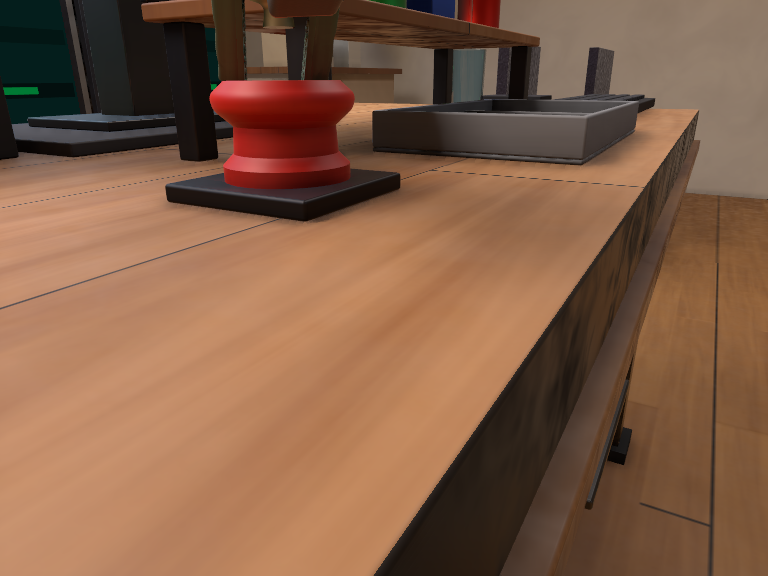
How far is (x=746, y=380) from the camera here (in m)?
1.607

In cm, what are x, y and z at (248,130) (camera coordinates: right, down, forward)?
(-6.7, -7.8, 27.5)

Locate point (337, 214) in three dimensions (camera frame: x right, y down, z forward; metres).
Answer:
(-0.022, -0.035, 0.267)

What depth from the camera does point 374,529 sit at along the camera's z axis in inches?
3.17

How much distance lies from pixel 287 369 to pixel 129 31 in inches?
24.36

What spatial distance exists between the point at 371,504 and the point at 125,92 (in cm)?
66.0

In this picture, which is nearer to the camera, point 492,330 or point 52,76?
point 492,330

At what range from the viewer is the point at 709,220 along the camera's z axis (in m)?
3.395

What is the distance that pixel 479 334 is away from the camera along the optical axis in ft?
0.464

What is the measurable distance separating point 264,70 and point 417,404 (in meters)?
3.759

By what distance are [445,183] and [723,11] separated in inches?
175.95

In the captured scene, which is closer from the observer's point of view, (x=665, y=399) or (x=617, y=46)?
(x=665, y=399)

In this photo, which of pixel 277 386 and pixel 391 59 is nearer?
pixel 277 386

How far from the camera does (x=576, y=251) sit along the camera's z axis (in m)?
0.209

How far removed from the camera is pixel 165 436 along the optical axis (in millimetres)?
102

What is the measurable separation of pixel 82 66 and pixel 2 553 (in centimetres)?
359.1

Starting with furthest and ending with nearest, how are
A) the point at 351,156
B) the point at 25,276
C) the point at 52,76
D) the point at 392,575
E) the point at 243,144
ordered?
the point at 52,76 > the point at 351,156 > the point at 243,144 > the point at 25,276 > the point at 392,575

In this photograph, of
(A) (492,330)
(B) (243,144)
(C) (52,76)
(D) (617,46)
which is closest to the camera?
(A) (492,330)

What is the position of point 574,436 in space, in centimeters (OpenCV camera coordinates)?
(6.7, 5.3, 19.7)

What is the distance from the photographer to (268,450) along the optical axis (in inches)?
3.85

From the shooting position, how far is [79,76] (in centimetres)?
298.3

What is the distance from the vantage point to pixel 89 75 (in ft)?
9.999

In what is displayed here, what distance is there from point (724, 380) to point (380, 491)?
71.86 inches
